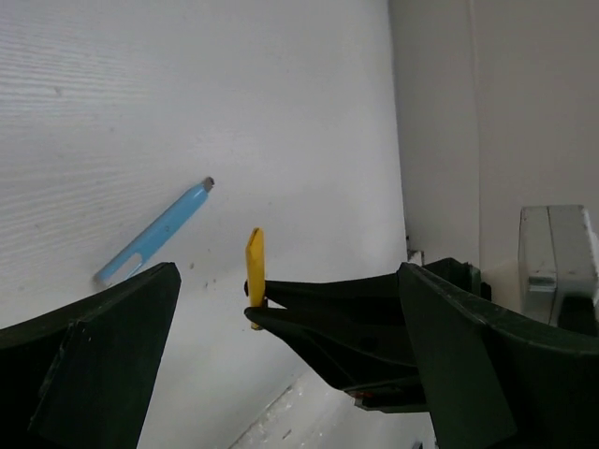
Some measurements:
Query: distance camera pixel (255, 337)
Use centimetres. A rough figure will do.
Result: approx. 42 cm
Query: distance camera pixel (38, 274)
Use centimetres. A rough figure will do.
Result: approx. 24 cm
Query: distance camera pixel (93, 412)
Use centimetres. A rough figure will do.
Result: approx. 9 cm
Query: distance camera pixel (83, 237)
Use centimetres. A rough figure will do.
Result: approx. 26 cm
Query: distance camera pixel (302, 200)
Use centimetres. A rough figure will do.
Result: approx. 49 cm
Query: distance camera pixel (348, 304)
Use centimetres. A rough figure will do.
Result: approx. 22 cm
